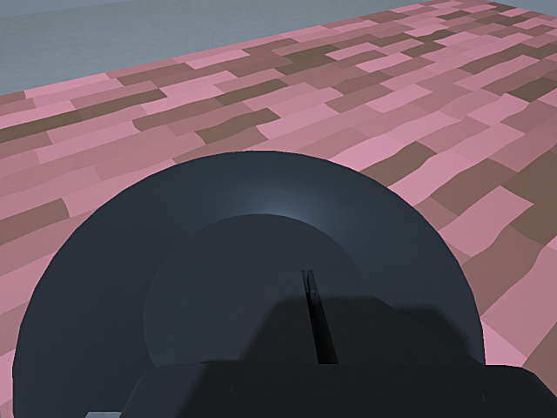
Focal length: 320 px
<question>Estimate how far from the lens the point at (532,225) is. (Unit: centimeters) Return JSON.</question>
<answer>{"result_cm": 17.8}</answer>
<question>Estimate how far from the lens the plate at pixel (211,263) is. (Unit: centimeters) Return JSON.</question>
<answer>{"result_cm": 15.0}</answer>
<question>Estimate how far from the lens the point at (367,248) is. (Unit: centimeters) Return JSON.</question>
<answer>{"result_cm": 15.4}</answer>
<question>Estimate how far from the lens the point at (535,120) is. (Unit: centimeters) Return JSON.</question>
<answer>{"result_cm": 25.9}</answer>
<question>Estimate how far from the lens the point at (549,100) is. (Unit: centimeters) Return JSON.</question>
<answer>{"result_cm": 28.4}</answer>
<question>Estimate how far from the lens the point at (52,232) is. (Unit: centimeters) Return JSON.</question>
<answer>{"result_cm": 16.7}</answer>
